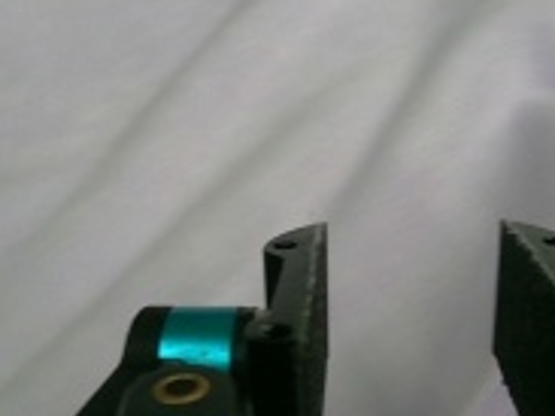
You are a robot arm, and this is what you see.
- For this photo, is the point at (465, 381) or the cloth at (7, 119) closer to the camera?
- the point at (465, 381)
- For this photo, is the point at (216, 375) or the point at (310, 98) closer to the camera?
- the point at (216, 375)
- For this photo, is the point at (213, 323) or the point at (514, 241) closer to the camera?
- the point at (213, 323)
